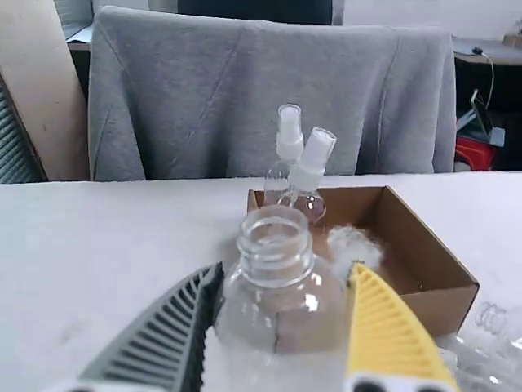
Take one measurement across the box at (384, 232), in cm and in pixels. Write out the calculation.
Physical span ~ 16.5 cm
Endpoints: (340, 187), (465, 317)
Apparent span = sqrt((465 - 340)**2 + (317 - 187)**2) = 180 px
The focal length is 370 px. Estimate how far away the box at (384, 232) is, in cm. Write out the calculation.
Depth = focal length * physical span / apparent span = 370 * 16.5 / 180 = 33.9 cm
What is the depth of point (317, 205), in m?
0.275
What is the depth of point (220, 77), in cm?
44.7
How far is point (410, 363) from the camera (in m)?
0.082
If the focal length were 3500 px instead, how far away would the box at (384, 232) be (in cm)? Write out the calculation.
Depth = focal length * physical span / apparent span = 3500 * 16.5 / 180 = 320.8 cm
